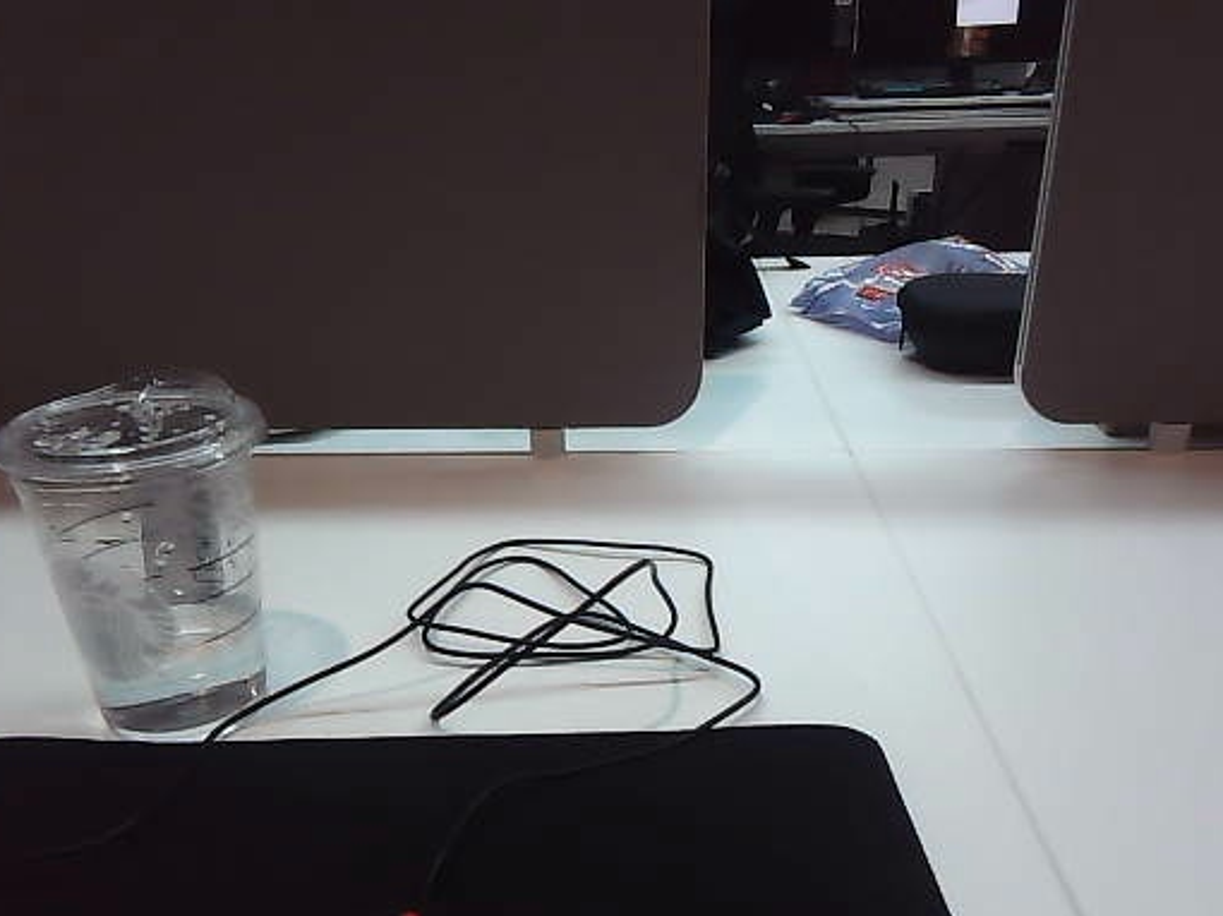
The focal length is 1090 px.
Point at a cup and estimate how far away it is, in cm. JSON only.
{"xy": [130, 473], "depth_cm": 37.4}
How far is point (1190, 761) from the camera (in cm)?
41.1
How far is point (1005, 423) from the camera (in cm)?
78.8
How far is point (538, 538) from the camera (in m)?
0.611
